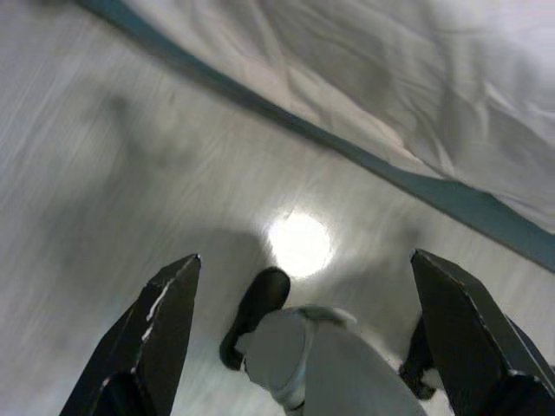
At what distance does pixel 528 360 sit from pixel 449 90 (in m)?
0.267

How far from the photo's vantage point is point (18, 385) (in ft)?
1.840

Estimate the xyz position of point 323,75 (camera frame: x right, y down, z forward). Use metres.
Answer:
(0.044, -0.131, 0.350)

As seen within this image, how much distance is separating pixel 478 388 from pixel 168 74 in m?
0.665

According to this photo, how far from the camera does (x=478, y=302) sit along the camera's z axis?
8.0 centimetres

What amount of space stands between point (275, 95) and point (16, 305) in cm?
53.1

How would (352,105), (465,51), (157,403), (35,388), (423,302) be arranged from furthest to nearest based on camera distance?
(35,388), (352,105), (465,51), (423,302), (157,403)

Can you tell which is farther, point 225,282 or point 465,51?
point 225,282

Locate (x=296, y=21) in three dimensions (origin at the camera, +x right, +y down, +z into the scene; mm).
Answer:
(14, -157, 296)

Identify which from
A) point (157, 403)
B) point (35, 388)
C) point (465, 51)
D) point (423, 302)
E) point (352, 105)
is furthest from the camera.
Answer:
point (35, 388)

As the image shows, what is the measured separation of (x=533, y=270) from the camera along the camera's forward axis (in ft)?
2.427

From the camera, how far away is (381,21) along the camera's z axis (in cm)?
25.5

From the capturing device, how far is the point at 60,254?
1.911ft

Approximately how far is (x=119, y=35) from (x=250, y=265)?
1.512 ft

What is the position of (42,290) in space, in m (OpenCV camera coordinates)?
(-0.386, 0.136, 0.575)

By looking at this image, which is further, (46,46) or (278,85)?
(46,46)

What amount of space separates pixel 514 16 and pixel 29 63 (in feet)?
2.243

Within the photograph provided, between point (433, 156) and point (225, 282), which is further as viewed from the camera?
point (225, 282)

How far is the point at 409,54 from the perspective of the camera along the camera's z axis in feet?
0.889

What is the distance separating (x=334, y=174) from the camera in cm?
66.6

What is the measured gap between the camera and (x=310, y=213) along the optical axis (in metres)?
0.665

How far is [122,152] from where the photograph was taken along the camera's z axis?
60.9 cm

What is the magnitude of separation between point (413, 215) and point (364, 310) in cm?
21.0
